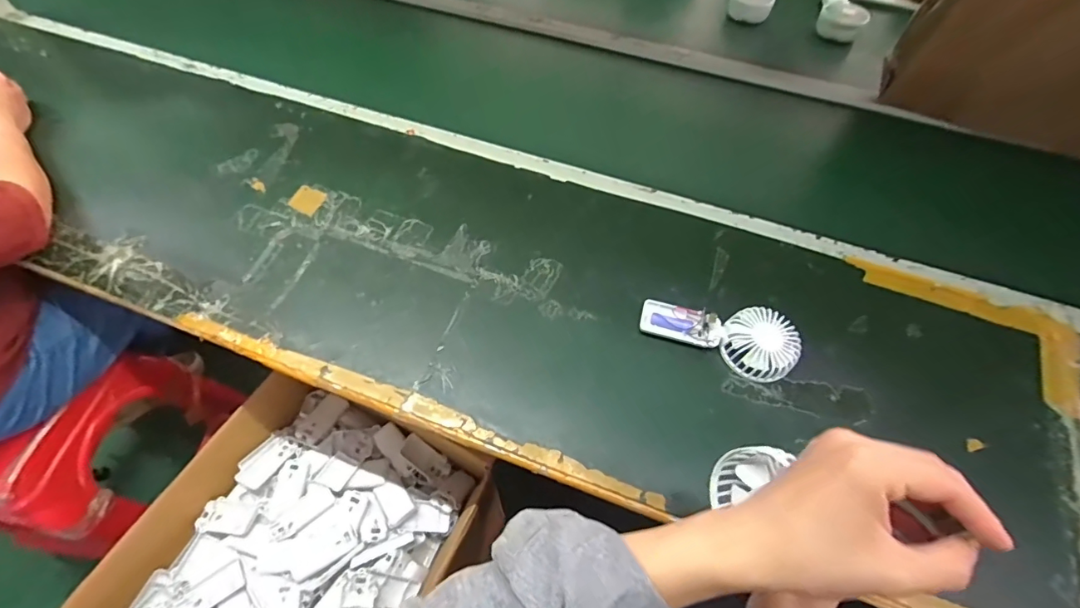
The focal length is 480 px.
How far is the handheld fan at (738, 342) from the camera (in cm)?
58.6
